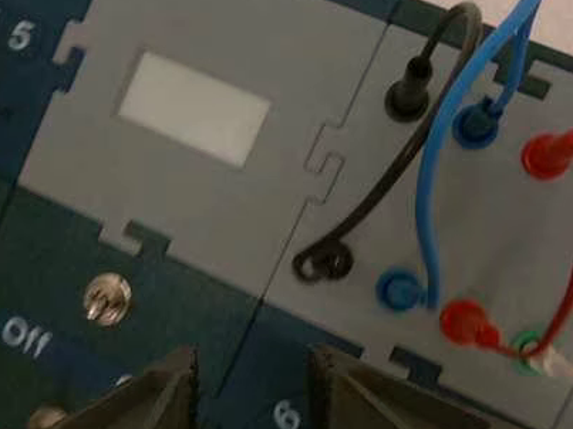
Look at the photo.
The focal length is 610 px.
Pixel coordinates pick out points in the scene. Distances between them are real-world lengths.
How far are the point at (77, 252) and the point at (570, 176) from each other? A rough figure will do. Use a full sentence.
Between the point at (77, 252) and the point at (570, 176), the distance is 16cm.
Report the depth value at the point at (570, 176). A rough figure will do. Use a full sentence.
The point at (570, 176) appears at a camera distance of 20cm.
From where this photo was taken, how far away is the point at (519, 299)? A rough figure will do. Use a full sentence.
From the viewpoint of this photo, the point at (519, 299) is 20cm away.
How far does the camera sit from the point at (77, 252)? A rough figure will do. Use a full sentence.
The photo places the point at (77, 252) at a depth of 21cm.
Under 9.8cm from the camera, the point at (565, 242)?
Nope.
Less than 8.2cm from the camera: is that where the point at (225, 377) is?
Nope.
